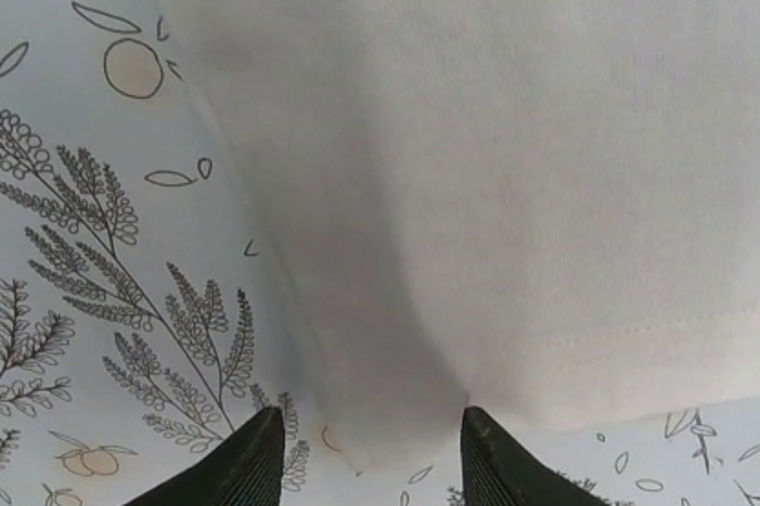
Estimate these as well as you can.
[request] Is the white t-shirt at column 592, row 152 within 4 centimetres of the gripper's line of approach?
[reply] No
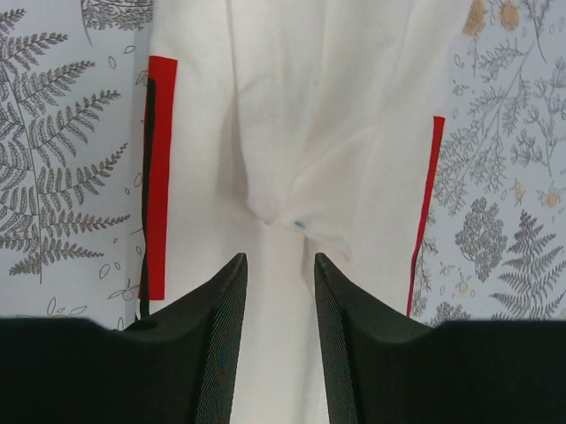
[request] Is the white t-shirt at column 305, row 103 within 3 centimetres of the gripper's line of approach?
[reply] Yes
